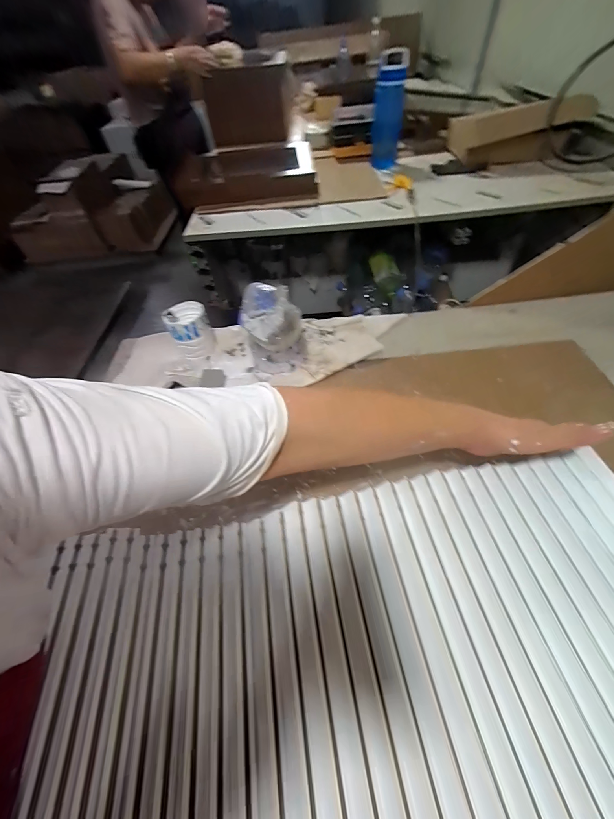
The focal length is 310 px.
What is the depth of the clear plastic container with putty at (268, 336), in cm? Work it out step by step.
Edge pixels: (257, 282), (287, 373)
Real size ~ 15.3 cm
Size in pixels = sqrt((287 - 257)**2 + (373 - 282)**2) = 96 px
Depth = focal length * real size / size in pixels = 310 * 15.3 / 96 = 49.4 cm
